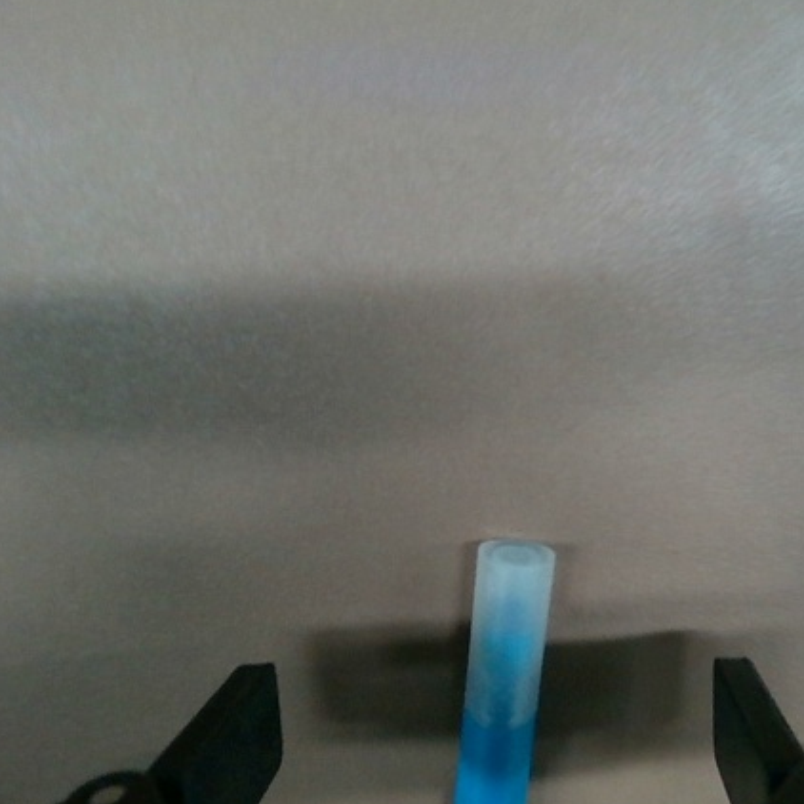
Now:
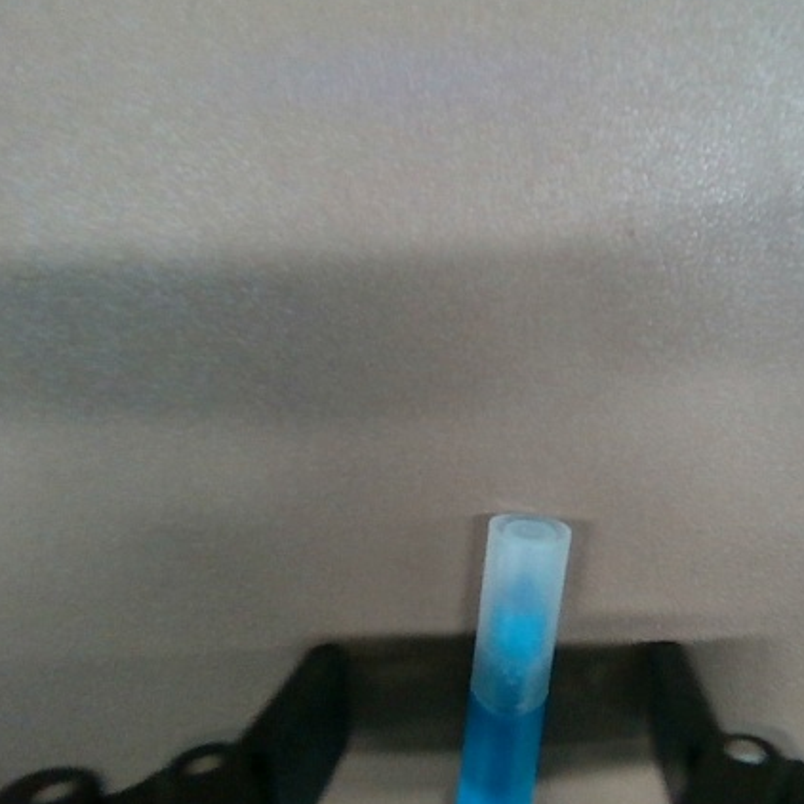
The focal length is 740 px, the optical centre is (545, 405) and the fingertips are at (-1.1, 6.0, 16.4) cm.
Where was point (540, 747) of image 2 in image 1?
[533, 751]
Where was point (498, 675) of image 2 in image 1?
[490, 690]
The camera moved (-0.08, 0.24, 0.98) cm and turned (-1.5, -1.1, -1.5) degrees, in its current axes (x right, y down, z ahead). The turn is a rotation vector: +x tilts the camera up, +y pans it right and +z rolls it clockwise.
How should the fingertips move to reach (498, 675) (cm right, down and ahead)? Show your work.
In image 1: (490, 690)
Lens distortion: small
With the camera's turn undone = (490, 690) rotated by (1.5, 1.1, 1.5) degrees = (498, 666)
Parallax in y = 666 - 675 = -9 px, too small to triangulate
Depth by eye ≈ 13.5 cm
Right of the camera = (x - centre x) × depth / focal length = (498 - 545) × 13.5 / 740 = -0.9 cm
Down from the camera = (y - centre y) × depth / focal length = (675 - 405) × 13.5 / 740 = 4.9 cm
Offset = (right, down, depth) - fingertips = (-0.9, 4.9, 13.5) - (-1.1, 6.0, 16.4) = (0.2, -1.1, -2.9) cm
Would the fingertips close on that exact spot? maybe
